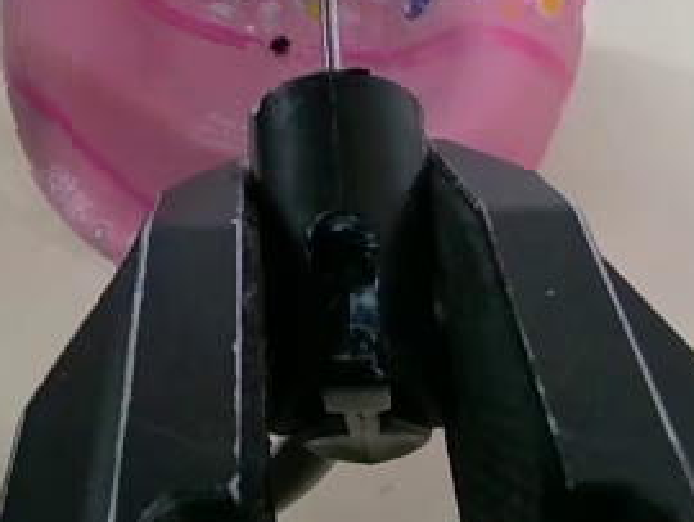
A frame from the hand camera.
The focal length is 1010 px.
**Question:** distance from camera to the spot at (469, 469)? Report lengths in cm.
**Answer:** 8.1 cm.

**Question:** Which is nearer to the camera, would you say: the spot at (551, 415) or the spot at (142, 73)?
**Answer:** The spot at (551, 415).

**Question:** From this vantage point, how far off is the spot at (304, 430)? Report lengths in cm.
**Answer:** 8.6 cm.

**Question:** The spot at (345, 428) to the spot at (142, 73), how far? Report lengths in cm.
**Answer:** 20.4 cm.

**Question:** Estimate the distance from the camera to the spot at (345, 428). Report lengths in cm.
**Answer:** 8.7 cm.

**Question:** Distance from the spot at (469, 469) to the spot at (368, 137)? Report lengths in cm.
**Answer:** 2.9 cm.

**Question:** is the spot at (543, 320) further away than 4.6 cm from cam
(Y/N)
**Answer:** Y.

